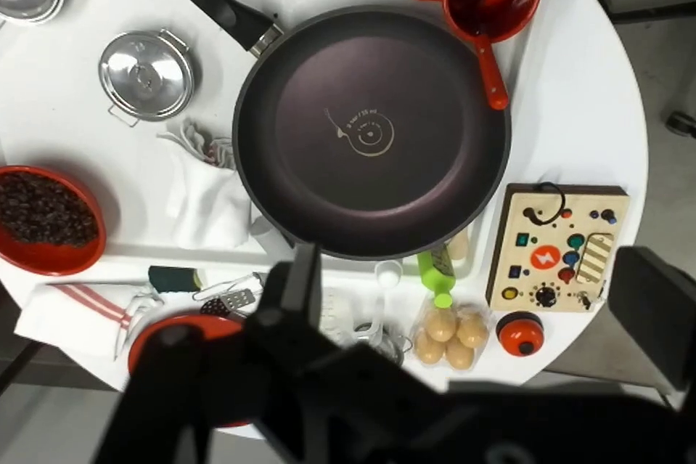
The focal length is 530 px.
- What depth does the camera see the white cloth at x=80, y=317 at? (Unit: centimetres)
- Its depth is about 76.9 cm.
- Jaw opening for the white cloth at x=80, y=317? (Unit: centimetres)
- Looks like 10.6 cm.
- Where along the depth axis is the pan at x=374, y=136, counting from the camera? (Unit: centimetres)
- Depth: 65.0 cm.
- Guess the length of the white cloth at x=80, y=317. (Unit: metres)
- Around 0.179 m, longest side.
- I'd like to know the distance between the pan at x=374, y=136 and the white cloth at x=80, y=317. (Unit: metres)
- They're about 0.502 m apart.
